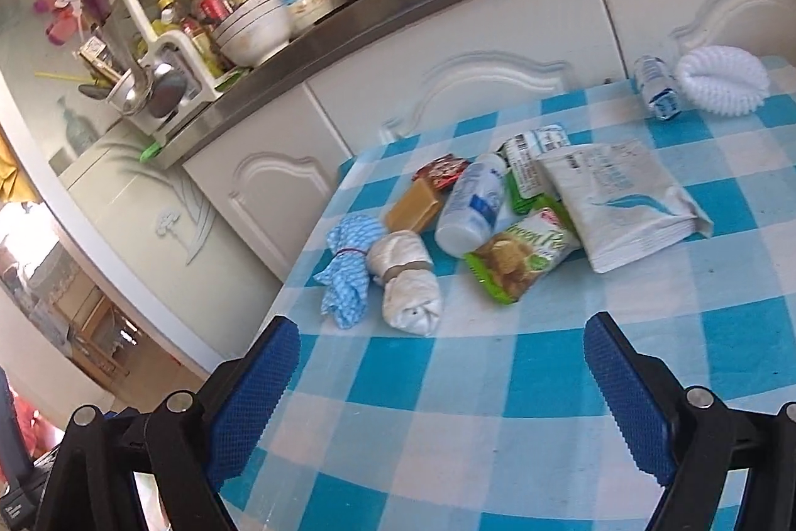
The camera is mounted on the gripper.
A grasp on the white cloth roll requires a jaw opening of about 0.039 m.
At its longest, the green snack packet measures roughly 0.074 m.
The camera's distance to the small bottle at pixel (657, 88) comes out to 0.301 m.
The white bottle at pixel (473, 204) has a width of 0.039 m.
From the green snack packet at pixel (520, 257) to the white pouch at pixel (621, 204) it is 0.076 m.
Of the brown block and the blue-checked table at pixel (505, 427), the more remote from the camera is the brown block.
The white pouch sits 0.238 m from the camera.
